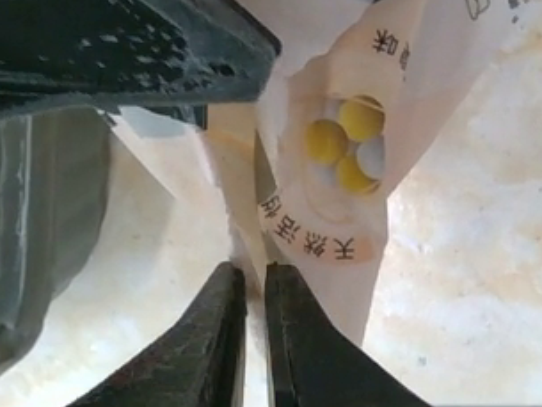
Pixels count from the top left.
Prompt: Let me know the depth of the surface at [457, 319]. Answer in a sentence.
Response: The distance between the camera and the surface at [457, 319] comes out to 26.4 centimetres.

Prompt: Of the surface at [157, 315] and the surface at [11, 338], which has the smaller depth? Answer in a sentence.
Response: Of the surface at [157, 315] and the surface at [11, 338], nearest the camera position is the surface at [11, 338].

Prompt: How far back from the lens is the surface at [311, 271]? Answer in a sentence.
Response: Looking through the camera, the surface at [311, 271] is about 14.6 centimetres away.

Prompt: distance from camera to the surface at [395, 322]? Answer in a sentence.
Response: The depth of the surface at [395, 322] is 27.2 centimetres.

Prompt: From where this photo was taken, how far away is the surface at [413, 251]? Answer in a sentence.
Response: The z-distance from the camera to the surface at [413, 251] is 26.5 centimetres.

